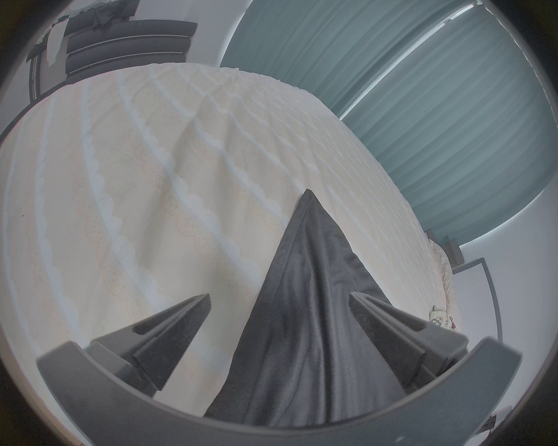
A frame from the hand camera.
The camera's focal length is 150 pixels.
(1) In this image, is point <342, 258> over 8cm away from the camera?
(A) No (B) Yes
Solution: (B)
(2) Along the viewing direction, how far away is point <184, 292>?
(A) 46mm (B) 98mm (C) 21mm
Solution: (B)
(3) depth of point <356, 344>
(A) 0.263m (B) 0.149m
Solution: (B)
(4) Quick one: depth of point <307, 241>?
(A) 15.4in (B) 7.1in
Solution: (B)
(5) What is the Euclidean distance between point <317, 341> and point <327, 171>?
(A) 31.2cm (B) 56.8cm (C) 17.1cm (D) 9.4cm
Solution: (A)
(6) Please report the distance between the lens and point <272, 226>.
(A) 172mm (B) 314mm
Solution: (A)
